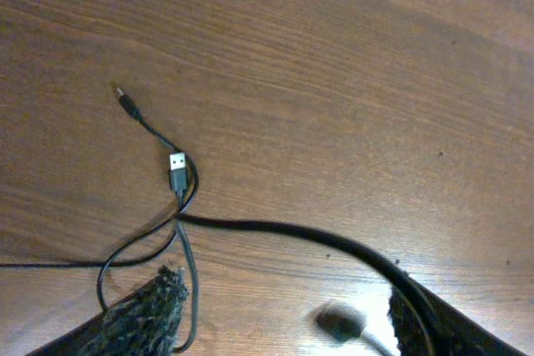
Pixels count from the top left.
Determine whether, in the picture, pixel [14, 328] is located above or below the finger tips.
below
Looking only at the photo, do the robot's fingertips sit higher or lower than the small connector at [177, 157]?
lower
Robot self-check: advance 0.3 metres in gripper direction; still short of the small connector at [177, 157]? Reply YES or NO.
NO
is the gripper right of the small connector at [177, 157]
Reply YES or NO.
YES
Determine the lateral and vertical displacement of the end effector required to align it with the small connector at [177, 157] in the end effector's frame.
0.092 metres left and 0.026 metres down
